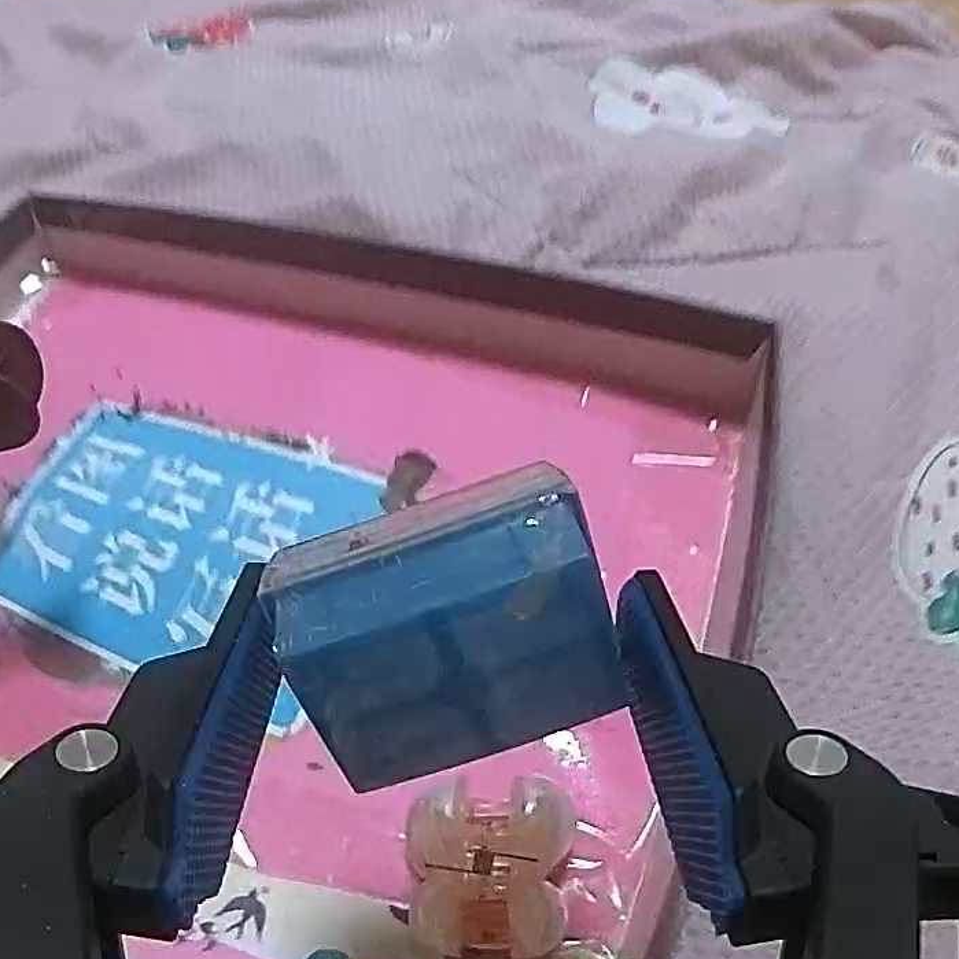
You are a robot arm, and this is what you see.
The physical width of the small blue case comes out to 4 centimetres.
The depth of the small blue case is 10 centimetres.
